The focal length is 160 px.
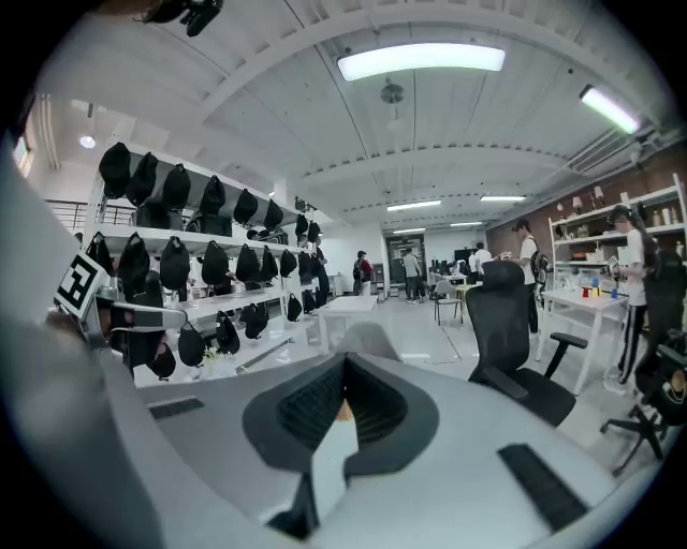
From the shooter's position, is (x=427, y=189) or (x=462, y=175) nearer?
(x=462, y=175)

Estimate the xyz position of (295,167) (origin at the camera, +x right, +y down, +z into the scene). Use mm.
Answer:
(-846, -1833, 2419)

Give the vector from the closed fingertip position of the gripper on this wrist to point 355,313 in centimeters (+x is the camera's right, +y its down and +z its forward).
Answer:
(11.8, 35.8, 157.4)

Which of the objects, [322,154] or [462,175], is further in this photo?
[462,175]

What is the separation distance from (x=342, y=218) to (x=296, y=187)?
2111mm

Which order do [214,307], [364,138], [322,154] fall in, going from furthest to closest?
[322,154] → [364,138] → [214,307]

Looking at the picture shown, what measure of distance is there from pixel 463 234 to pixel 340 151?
191.75 inches

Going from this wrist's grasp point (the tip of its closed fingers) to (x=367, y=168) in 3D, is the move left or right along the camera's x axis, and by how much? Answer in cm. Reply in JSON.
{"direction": "right", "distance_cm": 37.5}

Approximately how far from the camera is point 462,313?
107.48 inches

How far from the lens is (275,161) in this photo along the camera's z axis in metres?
2.118

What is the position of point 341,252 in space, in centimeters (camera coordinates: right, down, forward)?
(-11.0, -73.0, 526.5)

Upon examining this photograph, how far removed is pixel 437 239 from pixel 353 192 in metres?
3.295

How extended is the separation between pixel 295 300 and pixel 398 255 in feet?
14.139

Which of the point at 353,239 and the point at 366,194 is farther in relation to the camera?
the point at 353,239

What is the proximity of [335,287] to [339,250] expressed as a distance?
4.079 ft

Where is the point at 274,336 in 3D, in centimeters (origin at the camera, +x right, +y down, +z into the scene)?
(-64.8, 56.1, 136.1)

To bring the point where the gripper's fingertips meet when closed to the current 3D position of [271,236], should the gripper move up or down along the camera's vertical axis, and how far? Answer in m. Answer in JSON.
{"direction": "up", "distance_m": 0.474}

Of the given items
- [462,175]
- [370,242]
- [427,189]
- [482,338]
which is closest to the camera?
[482,338]

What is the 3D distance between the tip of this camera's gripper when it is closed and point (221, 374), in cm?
42.6

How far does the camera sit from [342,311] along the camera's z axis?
68.17 inches

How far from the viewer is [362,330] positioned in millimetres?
1153

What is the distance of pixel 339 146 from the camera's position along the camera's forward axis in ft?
6.610

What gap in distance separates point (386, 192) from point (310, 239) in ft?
8.697

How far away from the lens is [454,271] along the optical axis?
14.349ft

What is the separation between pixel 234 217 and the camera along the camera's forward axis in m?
0.997

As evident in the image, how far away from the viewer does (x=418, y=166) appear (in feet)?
8.081

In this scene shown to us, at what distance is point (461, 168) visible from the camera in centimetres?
236.5
